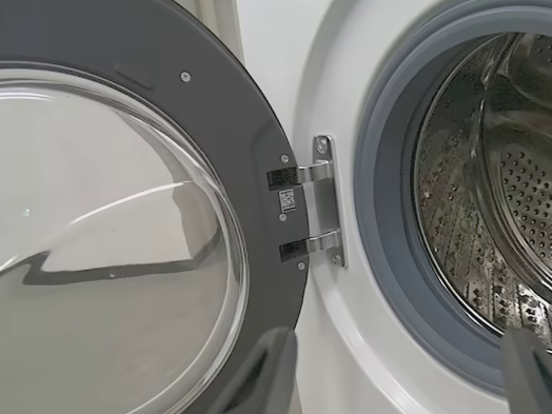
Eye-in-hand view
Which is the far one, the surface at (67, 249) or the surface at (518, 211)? The more distant is the surface at (518, 211).
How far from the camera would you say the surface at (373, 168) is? I'd estimate 20.2 inches.
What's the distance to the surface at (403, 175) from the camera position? Around 21.9 inches.
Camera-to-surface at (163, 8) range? It's roughly 18.7 inches from the lens.
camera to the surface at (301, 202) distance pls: About 21.6 inches from the camera.
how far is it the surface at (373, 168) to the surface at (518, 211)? Around 15.6 inches, point to point.
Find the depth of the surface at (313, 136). About 22.5 inches.
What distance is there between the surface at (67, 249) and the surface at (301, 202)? They're about 8.5 inches apart.
